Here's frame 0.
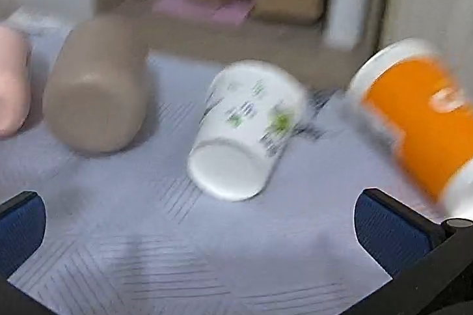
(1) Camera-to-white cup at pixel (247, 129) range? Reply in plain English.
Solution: About 12.0 inches from the camera.
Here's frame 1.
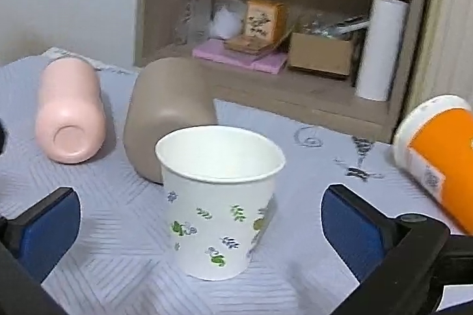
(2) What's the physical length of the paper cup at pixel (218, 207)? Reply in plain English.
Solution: That's around 3.9 inches.
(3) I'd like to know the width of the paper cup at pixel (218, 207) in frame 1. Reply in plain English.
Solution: It measures about 2.6 inches.
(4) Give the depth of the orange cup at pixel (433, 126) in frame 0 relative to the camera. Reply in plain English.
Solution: The depth is 12.2 inches.
